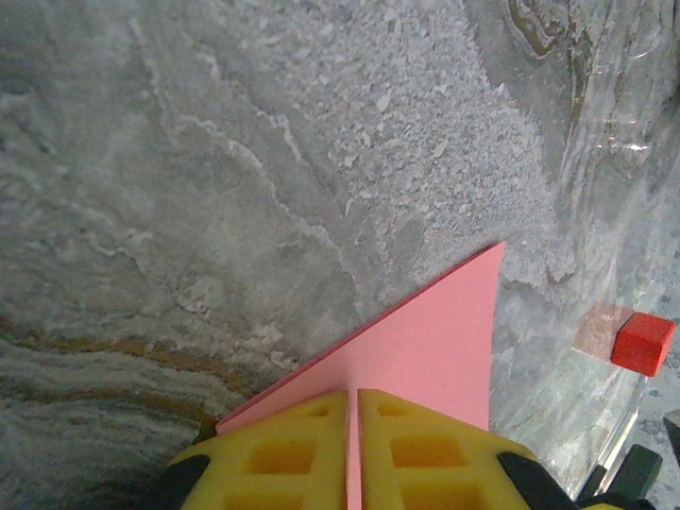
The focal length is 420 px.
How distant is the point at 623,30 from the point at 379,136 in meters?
0.149

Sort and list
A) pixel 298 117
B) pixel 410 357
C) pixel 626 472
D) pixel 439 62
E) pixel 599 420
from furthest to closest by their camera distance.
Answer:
pixel 626 472 > pixel 599 420 > pixel 410 357 > pixel 439 62 > pixel 298 117

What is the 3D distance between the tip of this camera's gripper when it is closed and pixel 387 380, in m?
0.016

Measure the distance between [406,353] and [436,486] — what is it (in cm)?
5.2

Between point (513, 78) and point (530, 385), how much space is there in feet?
0.468

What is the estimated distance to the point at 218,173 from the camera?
0.060 meters

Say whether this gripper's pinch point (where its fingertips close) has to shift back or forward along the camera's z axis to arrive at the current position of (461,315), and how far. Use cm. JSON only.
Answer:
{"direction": "forward", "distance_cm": 3.3}

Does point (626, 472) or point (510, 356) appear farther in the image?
point (626, 472)

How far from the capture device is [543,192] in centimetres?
14.7

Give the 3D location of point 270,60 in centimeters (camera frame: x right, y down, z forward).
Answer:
(-1.1, -2.9, 6.1)

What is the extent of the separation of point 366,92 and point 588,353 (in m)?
0.263

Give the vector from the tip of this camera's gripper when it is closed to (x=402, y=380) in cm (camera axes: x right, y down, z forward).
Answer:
(1.4, -0.2, 1.8)

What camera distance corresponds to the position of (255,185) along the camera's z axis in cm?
6.5

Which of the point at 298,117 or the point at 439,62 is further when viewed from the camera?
the point at 439,62

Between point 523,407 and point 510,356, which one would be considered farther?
point 523,407

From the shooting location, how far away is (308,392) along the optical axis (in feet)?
0.276

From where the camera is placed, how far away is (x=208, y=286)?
0.063 metres

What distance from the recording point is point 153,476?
6.5cm

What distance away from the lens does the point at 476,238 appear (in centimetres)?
12.1

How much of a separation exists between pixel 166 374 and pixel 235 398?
15 millimetres

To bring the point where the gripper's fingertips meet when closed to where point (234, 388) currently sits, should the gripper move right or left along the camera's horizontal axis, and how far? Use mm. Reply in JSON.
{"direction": "left", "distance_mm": 20}

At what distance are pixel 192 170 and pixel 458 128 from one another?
67mm

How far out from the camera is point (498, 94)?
110mm

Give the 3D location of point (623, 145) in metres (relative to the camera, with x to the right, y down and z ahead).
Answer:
(0.139, -0.055, 0.206)

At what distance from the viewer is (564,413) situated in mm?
264

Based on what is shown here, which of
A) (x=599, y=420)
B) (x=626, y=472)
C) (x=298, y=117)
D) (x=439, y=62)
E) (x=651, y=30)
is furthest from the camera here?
(x=626, y=472)

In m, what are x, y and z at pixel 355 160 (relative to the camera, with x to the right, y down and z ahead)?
(0.002, -0.018, 0.079)
